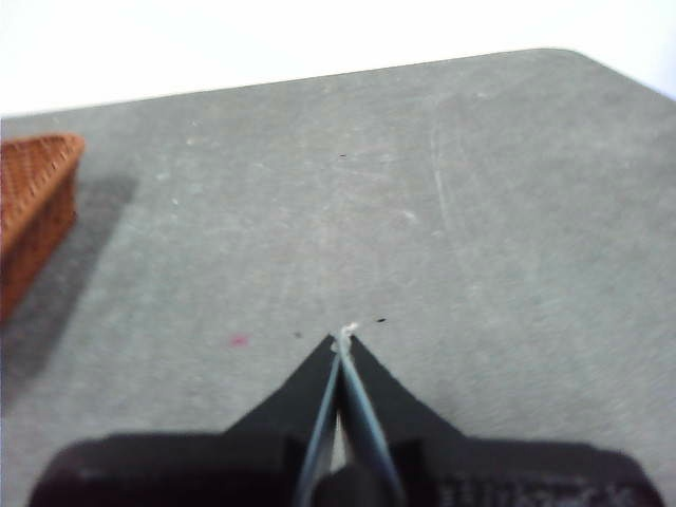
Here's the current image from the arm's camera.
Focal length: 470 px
How far is the basket at 32,211 from the end effector fingertips? Use cm. No need to be exact.
Answer:
The fingertips are 30 centimetres from the basket at 32,211.
